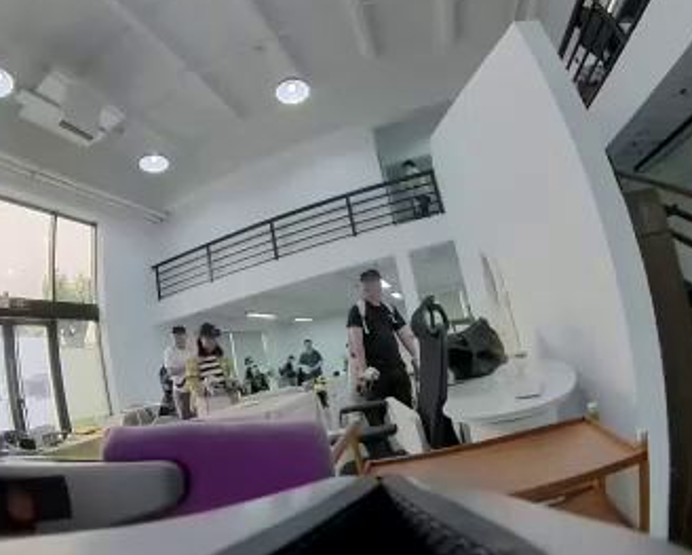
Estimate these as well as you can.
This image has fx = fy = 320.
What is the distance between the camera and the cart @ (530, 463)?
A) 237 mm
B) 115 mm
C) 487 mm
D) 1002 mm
C

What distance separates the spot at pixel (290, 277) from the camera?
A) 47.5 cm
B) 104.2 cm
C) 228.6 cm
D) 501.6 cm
D

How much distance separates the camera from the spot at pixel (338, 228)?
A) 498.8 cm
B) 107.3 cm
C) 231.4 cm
A

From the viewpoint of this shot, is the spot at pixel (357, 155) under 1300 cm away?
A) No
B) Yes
B

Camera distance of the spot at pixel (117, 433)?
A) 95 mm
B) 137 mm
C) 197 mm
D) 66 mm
B

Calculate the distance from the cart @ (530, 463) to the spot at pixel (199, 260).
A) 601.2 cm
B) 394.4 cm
A

